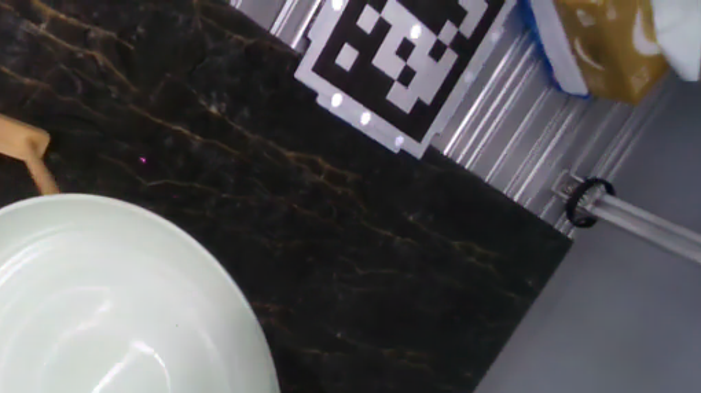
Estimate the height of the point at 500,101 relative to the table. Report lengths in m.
Relative to the table, the height of the point at 500,101 is 0.000 meters.
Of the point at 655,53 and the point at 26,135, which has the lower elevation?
Of the point at 655,53 and the point at 26,135, the point at 26,135 is lower.
